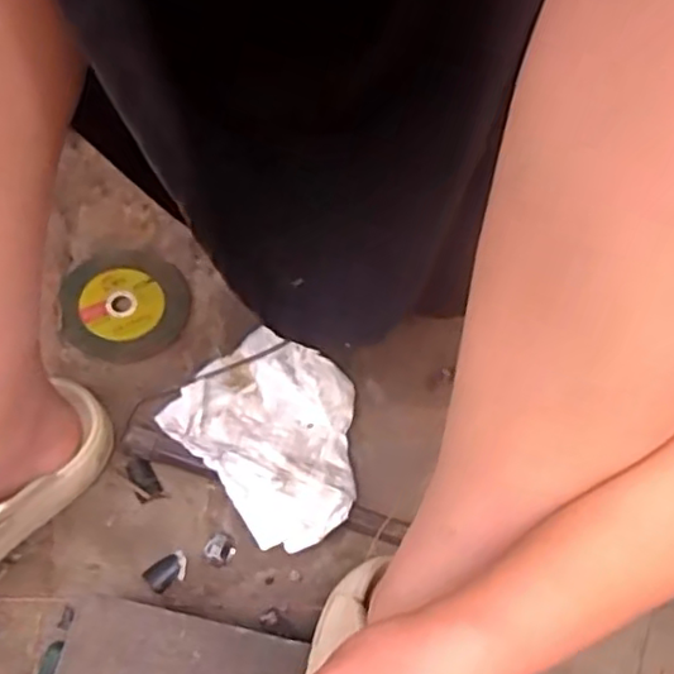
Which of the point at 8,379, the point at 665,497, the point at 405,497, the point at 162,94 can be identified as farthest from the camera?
the point at 405,497

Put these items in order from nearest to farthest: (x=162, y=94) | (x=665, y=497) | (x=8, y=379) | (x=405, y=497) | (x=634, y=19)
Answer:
(x=634, y=19), (x=665, y=497), (x=162, y=94), (x=8, y=379), (x=405, y=497)

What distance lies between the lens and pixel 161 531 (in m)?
0.540

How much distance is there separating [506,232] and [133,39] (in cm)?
16.3

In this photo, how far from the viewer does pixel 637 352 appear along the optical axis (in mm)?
247

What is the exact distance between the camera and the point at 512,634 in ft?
0.922

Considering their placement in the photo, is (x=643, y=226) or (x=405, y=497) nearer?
(x=643, y=226)

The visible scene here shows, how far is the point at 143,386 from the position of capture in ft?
1.975

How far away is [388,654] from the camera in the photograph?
280 millimetres

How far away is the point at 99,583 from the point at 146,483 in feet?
0.249

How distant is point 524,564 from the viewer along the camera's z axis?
29.2 cm

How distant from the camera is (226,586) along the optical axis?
0.526 m

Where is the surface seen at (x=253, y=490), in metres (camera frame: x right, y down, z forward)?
(-0.059, 0.109, 0.532)

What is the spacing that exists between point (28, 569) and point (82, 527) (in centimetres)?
4.4

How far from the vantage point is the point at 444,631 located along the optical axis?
28.1 centimetres

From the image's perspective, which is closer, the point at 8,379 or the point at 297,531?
the point at 8,379

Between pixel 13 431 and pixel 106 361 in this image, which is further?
pixel 106 361

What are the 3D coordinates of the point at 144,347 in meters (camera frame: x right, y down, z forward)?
(-0.154, 0.009, 0.609)

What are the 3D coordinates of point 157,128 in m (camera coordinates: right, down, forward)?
(-0.075, -0.085, 0.322)

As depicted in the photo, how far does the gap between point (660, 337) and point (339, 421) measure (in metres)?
0.355

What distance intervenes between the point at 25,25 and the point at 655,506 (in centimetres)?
30.9

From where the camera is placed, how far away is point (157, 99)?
0.322 m
